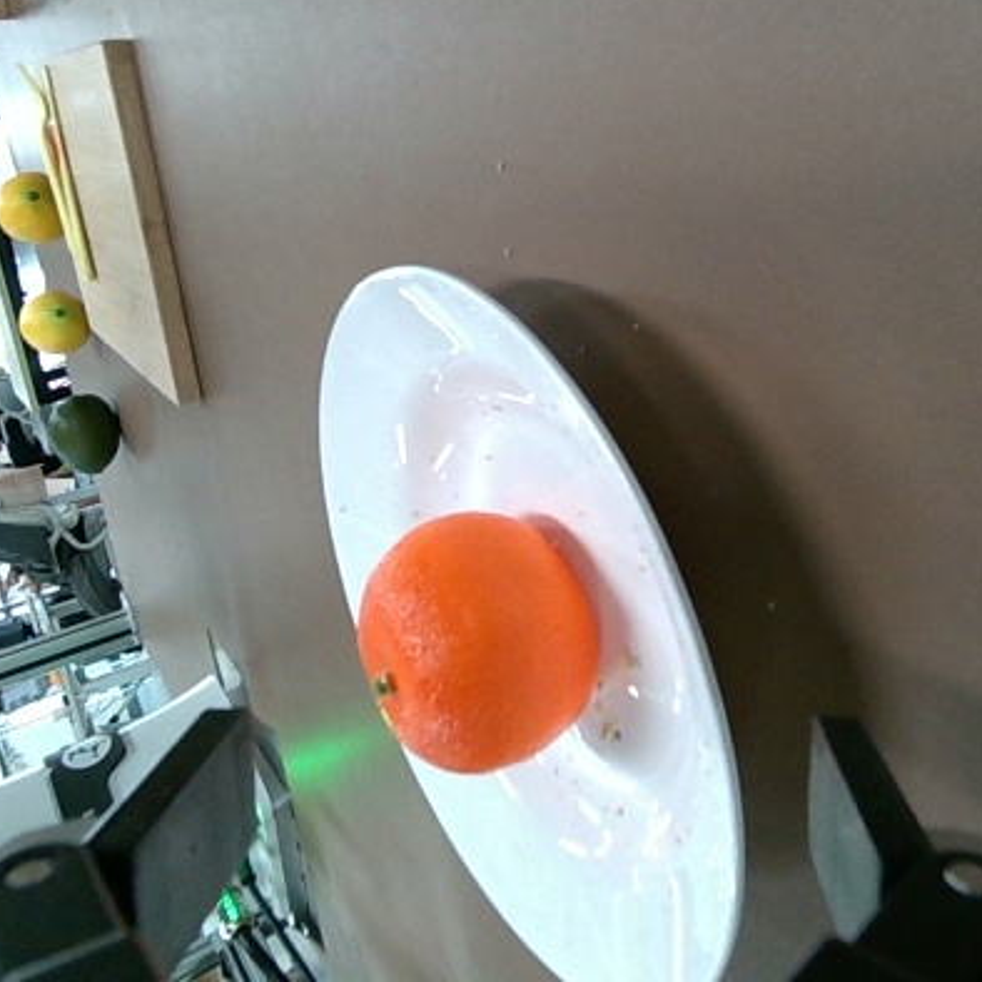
Measured along the approach axis, the fingertips are short of the orange @ [479, 626] by 9.4 centimeters.
Measured along the approach axis, the fingertips are short of the plate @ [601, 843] by 12.5 centimeters.
In the left-right direction, the orange @ [479, 626] is displaced from the claw by 2.2 centimeters left.
Relative to the jaws, the side-to-side position of the plate is 1.1 centimeters right.
